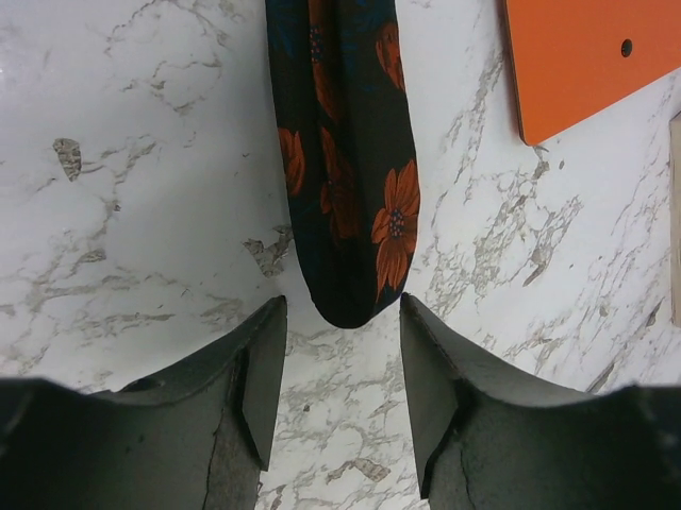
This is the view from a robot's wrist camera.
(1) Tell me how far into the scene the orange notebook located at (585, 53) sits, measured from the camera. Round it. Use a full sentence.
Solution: Seen from the camera, the orange notebook located at (585, 53) lies at a depth of 19 centimeters.
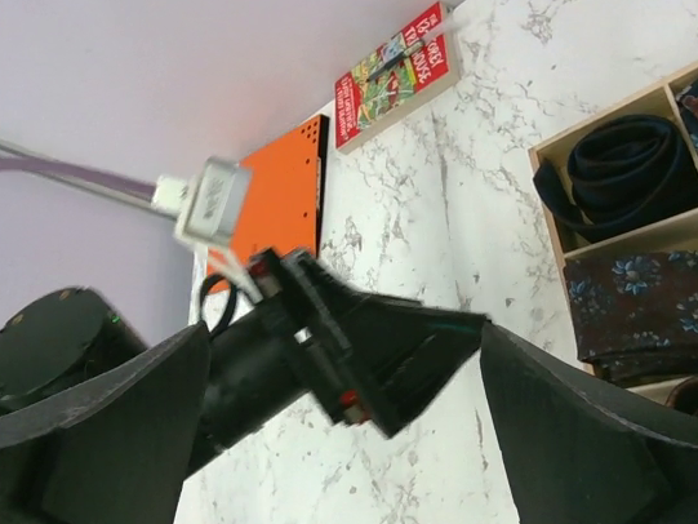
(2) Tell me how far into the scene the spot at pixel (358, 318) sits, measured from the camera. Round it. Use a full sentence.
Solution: Seen from the camera, the spot at pixel (358, 318) lies at a depth of 25 centimeters.
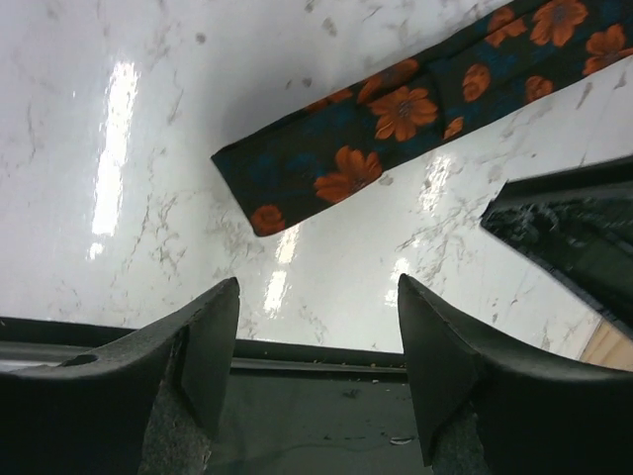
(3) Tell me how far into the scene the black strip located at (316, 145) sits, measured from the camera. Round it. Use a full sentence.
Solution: Seen from the camera, the black strip located at (316, 145) lies at a depth of 20 centimeters.
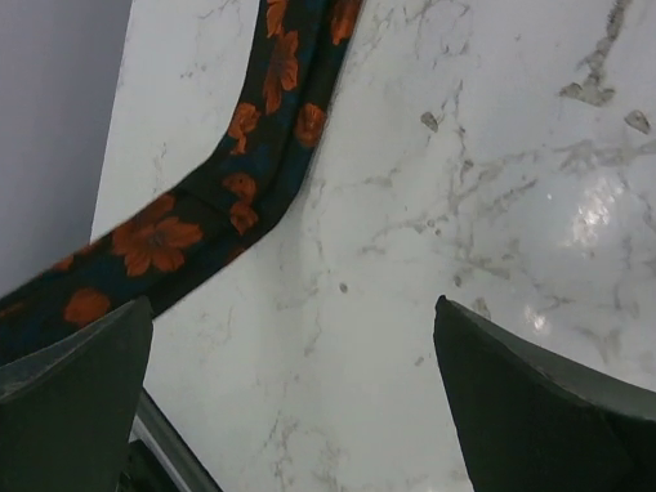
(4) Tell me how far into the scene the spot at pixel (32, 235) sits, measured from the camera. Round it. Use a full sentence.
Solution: Seen from the camera, the spot at pixel (32, 235) lies at a depth of 49 centimeters.
